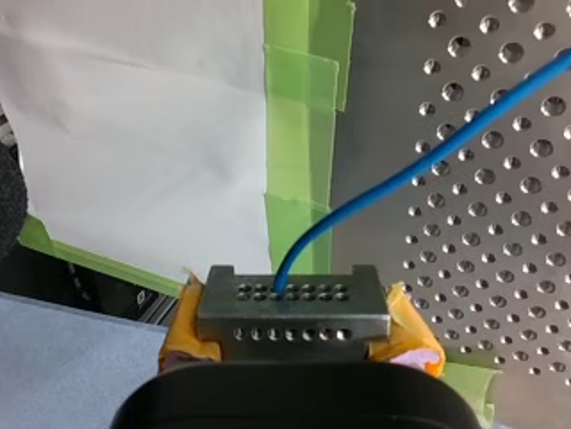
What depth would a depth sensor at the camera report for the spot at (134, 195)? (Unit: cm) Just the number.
40.0

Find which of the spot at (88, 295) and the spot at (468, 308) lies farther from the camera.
spot at (88, 295)

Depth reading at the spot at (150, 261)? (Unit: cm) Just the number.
44.3

